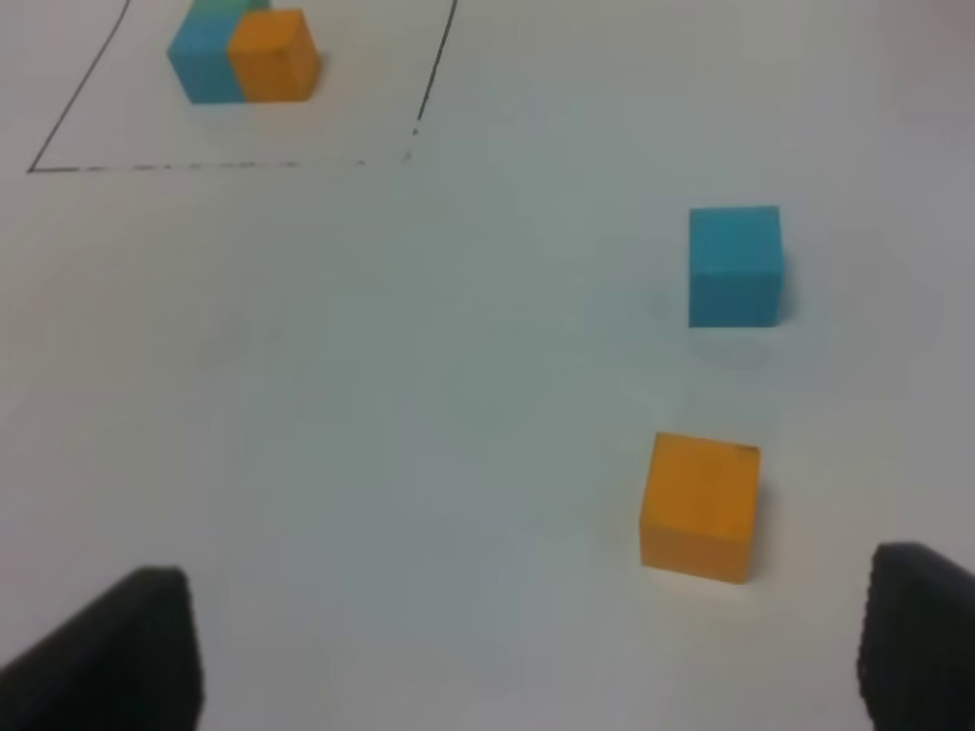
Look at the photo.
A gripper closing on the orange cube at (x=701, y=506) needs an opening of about 41 mm.
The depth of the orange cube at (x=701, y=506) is 345 mm.
